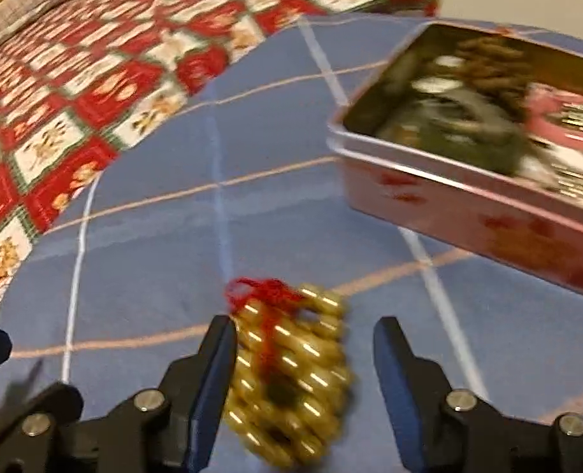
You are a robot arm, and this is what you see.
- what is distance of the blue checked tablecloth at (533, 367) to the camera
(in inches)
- About 5.1 inches
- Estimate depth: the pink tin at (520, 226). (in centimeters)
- About 14.0 centimeters
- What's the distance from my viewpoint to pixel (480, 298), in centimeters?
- About 15.4 centimeters
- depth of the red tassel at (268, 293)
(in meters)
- About 0.160 meters
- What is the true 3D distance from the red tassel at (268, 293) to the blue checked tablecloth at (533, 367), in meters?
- About 0.115 meters
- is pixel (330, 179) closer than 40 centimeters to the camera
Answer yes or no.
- Yes
